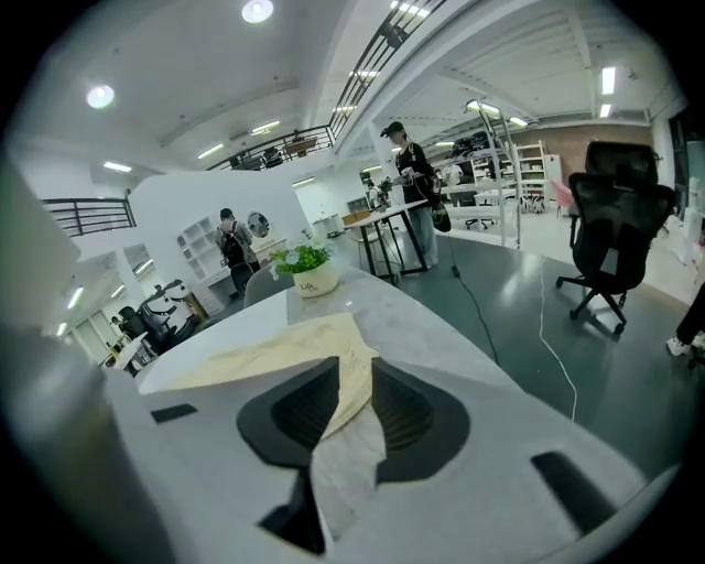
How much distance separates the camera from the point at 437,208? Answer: 60.9 in.
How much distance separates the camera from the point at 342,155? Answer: 168.2 in.
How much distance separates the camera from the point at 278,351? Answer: 10.9 in.
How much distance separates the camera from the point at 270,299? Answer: 22.1 in.
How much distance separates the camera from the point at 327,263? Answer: 17.6 in.
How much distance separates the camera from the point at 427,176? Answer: 55.4 in.
